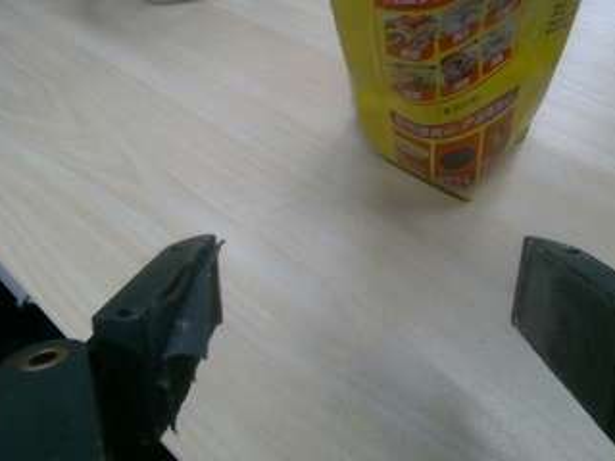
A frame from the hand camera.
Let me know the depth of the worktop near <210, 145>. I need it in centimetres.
20.9 centimetres
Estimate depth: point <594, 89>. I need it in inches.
8.0 inches
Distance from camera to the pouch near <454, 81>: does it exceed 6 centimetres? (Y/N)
Y
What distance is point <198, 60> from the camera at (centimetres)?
24.9 centimetres
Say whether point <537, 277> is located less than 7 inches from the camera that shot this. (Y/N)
Y
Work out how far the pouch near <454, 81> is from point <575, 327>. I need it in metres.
0.079 metres
